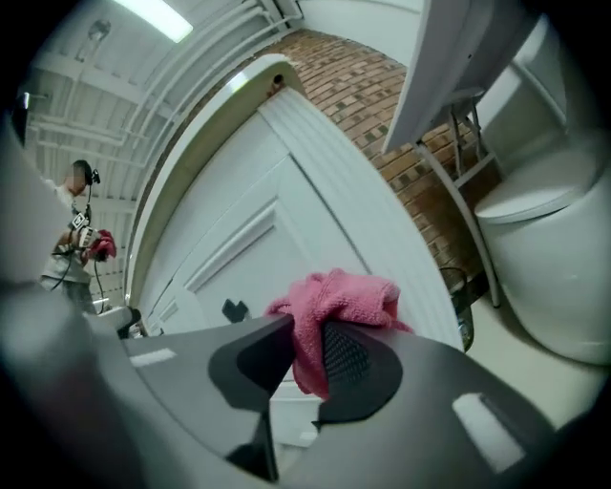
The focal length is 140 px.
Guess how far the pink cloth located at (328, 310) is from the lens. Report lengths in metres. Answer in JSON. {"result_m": 0.091}
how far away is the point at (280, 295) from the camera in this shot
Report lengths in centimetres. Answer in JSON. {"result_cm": 14.3}
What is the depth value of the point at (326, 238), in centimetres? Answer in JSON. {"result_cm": 12.4}
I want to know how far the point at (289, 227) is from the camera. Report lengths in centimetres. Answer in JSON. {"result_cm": 13.3}
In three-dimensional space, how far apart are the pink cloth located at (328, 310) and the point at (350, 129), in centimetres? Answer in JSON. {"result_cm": 74.9}
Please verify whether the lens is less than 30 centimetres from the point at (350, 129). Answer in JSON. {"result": false}
